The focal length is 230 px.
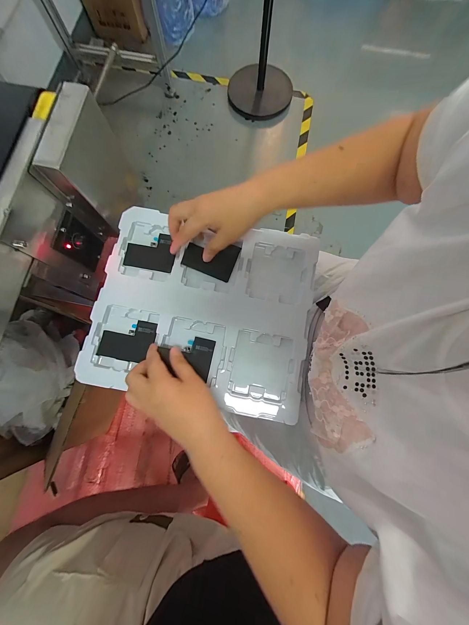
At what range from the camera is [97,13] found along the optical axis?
1.185 m

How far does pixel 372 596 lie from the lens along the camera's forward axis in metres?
0.138

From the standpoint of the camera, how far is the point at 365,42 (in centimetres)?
174.1

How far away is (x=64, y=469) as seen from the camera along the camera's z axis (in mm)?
912

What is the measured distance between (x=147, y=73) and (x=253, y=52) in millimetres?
907

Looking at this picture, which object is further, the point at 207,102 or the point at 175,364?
the point at 207,102

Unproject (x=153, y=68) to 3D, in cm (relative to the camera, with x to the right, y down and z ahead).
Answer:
(-39.2, -117.6, 111.6)

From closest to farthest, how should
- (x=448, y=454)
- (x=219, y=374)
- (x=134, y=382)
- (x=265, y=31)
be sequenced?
(x=448, y=454) → (x=134, y=382) → (x=219, y=374) → (x=265, y=31)

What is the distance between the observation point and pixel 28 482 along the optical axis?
1.145 metres

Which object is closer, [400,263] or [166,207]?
[400,263]

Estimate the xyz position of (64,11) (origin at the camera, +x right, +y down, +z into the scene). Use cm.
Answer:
(-83.9, -148.4, 114.3)

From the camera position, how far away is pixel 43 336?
2.183 feet

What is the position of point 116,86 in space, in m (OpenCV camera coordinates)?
(-0.616, -1.179, 1.209)

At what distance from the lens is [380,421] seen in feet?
0.576

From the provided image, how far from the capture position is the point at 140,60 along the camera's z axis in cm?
108.2

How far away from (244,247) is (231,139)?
113.9cm

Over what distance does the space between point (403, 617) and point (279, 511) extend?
12.1 centimetres

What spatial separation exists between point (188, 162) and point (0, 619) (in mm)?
1467

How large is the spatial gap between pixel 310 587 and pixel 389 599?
0.103m

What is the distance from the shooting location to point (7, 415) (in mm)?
598

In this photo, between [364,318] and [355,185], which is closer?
[364,318]

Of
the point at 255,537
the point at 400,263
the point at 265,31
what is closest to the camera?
the point at 400,263

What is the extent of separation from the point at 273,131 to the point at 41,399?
4.941ft
